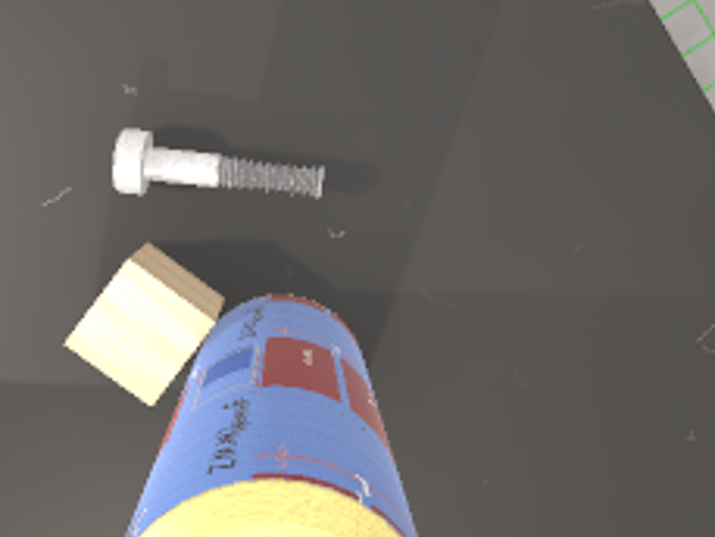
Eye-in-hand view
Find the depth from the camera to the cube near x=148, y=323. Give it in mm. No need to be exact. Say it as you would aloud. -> two hundred fifteen millimetres
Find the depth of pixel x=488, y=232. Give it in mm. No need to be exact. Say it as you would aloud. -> two hundred forty-nine millimetres
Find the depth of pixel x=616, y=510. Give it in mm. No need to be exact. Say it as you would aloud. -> two hundred seventy millimetres
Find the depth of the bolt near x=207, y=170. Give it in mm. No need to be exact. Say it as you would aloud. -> two hundred twenty-three millimetres
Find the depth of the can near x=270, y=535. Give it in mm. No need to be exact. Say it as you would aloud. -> one hundred seventeen millimetres
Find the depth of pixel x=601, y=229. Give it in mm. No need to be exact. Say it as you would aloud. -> two hundred fifty-two millimetres
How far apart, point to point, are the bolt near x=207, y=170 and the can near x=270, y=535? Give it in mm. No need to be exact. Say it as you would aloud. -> one hundred thirty millimetres
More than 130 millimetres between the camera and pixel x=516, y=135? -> yes
